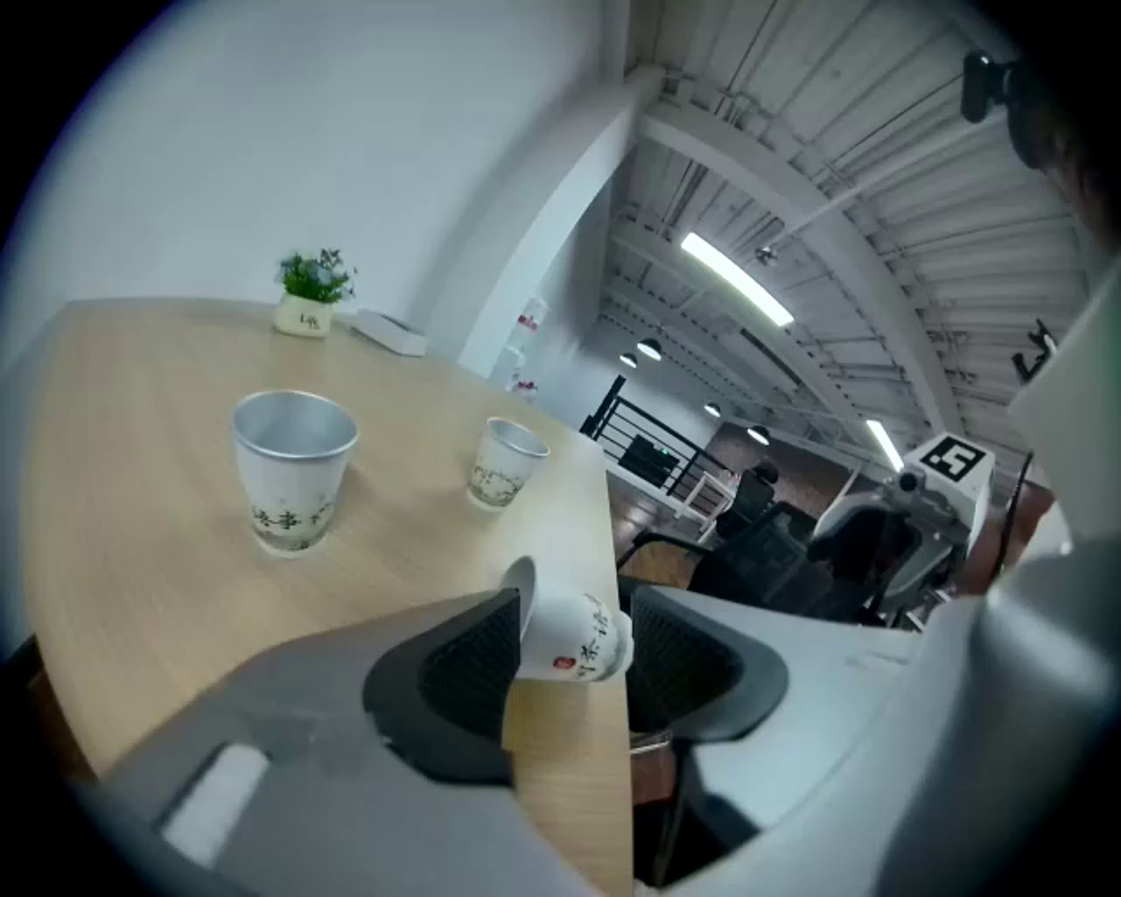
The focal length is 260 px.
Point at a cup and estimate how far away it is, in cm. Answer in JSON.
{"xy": [512, 449], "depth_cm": 25.8}
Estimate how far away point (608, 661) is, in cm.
13.0
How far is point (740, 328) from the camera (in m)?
3.225
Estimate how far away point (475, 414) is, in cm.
51.0
